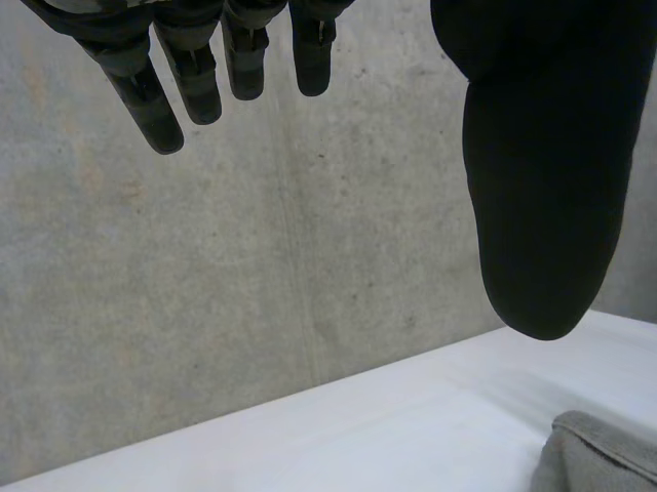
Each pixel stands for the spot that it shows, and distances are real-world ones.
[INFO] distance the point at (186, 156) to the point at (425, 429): 56.4 cm
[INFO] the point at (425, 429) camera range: 58.2 cm
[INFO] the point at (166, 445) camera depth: 64.2 cm
